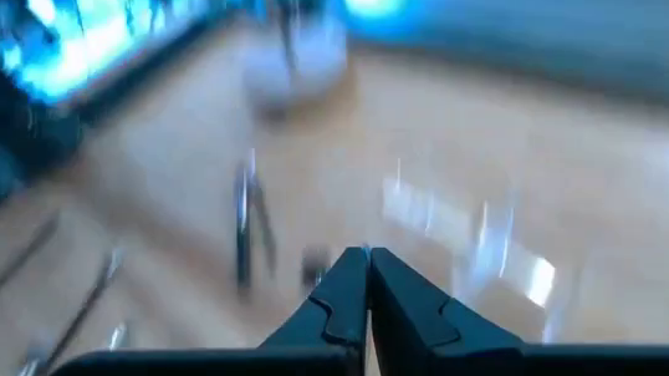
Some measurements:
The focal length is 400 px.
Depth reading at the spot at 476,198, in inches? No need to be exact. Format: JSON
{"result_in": 14}

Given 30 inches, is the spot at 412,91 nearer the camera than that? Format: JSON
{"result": true}

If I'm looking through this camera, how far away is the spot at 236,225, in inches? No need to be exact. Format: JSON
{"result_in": 16}

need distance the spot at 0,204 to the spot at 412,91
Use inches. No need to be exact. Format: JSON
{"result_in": 21}

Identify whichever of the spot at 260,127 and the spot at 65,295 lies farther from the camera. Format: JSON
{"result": "spot at 260,127"}

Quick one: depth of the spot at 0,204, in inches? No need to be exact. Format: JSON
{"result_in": 20}

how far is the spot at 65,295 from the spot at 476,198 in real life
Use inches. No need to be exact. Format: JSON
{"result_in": 16}

